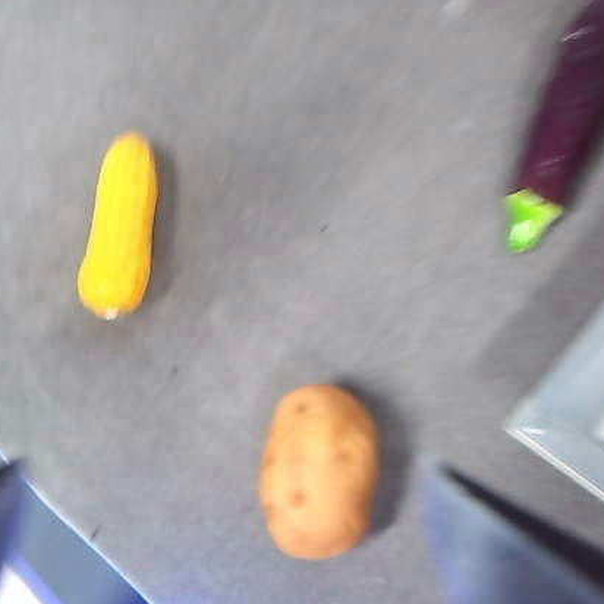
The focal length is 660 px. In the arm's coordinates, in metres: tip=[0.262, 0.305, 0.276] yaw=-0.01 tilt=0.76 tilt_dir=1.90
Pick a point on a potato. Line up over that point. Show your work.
Potato: at (320, 468)
Going straight down, the gripper lands at: (372, 541)
Offset right in the image ≈ -0.019 m
Offset up in the image ≈ 0.033 m
Image right, in the arm's axes = (cos(yaw), sin(yaw)) = (cos(-0.01), sin(-0.01)) = (1.000, -0.010)
Image up, in the arm's axes = (-sin(yaw), cos(yaw)) = (0.010, 1.000)
Move = offset right × image right + offset up × image up = -0.019 × (1.000, -0.010) + 0.033 × (0.010, 1.000) = (-0.019, 0.033) m
Goal = tip + move = (0.262, 0.305) + (-0.019, 0.033) = (0.243, 0.338) m
Distance to move = √((-0.019)² + 0.033²) = 0.038 m
Lined up before the move (within 0.02 m)? 0.038 ≥ 0.02, so no
